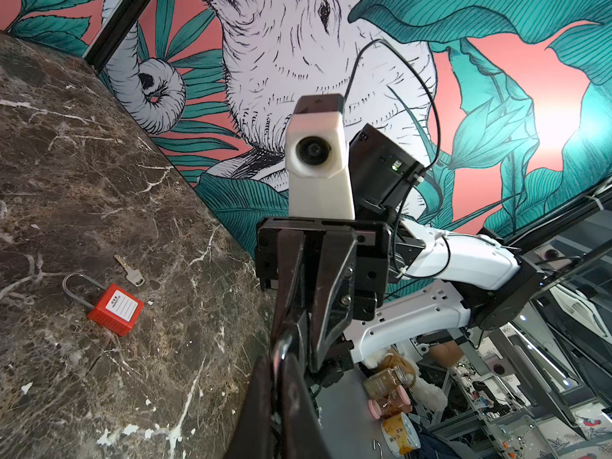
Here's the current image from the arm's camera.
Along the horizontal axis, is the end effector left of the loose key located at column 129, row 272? no
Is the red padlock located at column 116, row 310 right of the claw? no
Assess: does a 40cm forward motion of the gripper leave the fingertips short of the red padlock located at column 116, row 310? no
